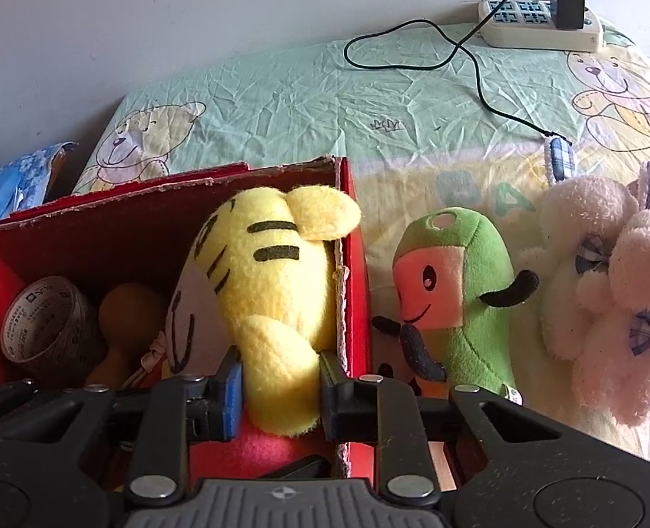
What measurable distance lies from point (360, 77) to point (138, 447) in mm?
494

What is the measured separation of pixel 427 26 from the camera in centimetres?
52.8

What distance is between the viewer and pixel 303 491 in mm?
56

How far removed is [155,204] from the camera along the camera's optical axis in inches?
9.14

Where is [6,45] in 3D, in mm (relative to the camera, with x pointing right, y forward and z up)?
(-499, 493, 349)

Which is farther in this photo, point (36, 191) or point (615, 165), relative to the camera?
point (36, 191)

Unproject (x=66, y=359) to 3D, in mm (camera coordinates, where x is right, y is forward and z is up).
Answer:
(-185, 271, -71)

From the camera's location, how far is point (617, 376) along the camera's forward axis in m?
0.196

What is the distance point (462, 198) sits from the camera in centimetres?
34.7

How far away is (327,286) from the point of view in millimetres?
149

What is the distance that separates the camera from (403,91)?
0.450 meters

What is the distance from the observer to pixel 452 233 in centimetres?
23.6

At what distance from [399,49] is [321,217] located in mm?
444

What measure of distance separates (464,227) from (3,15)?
27.59 inches

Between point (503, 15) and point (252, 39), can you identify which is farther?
point (252, 39)

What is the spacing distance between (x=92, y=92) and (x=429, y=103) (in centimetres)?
52.2

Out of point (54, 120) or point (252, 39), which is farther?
point (54, 120)
